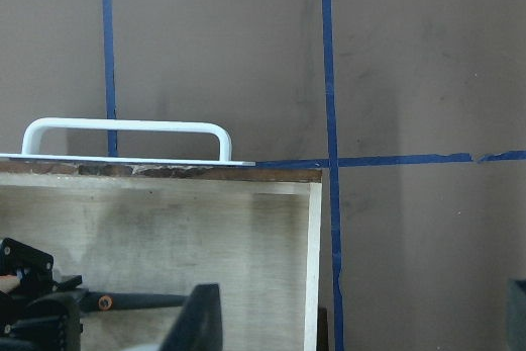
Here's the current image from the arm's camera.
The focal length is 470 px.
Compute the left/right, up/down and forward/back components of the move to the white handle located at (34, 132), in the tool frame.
left: 9.7 in, up: 1.1 in, forward: 8.7 in

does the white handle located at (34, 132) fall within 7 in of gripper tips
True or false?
false

